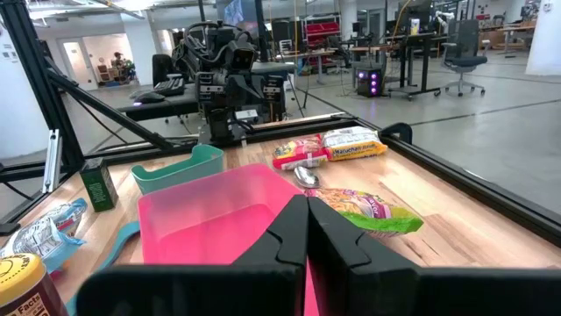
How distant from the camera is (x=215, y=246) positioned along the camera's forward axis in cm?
37.9

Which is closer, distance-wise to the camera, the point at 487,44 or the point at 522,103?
the point at 522,103

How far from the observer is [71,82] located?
63.3cm

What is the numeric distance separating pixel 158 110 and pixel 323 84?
4648 mm

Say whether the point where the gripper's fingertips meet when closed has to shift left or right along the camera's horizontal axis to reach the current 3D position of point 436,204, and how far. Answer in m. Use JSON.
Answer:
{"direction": "right", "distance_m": 0.217}

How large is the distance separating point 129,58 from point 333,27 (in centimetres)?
326.2

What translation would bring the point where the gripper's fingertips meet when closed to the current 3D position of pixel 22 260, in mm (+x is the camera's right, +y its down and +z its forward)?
(-204, 56, 103)

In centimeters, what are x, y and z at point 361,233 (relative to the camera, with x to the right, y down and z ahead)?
(2.1, 1.9, 7.3)

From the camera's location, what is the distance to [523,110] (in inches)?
140.87

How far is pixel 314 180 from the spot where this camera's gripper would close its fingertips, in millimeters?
392

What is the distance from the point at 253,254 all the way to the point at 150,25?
4895 millimetres

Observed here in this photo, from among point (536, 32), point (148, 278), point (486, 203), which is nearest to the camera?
point (148, 278)

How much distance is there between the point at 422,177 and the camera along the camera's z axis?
49.4cm

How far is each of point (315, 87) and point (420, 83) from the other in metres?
1.85

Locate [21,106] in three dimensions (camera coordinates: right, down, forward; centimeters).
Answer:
(-312.9, -64.3, 341.4)

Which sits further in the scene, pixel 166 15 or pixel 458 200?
pixel 166 15

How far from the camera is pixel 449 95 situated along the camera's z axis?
4.53m

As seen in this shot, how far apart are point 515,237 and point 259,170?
34.4 cm

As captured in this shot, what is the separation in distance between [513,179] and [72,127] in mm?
2687

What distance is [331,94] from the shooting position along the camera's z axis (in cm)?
503.4

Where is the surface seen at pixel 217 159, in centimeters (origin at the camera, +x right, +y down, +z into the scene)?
(-11.5, -0.1, 51.8)

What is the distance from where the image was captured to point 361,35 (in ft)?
15.50

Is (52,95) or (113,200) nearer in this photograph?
(113,200)

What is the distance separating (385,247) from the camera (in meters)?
0.07

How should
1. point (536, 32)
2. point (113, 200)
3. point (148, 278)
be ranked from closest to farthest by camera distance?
point (148, 278)
point (113, 200)
point (536, 32)

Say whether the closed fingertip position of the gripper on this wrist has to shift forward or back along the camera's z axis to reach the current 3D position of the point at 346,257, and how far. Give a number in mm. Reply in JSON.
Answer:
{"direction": "back", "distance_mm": 47}

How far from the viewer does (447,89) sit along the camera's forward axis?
4777 mm
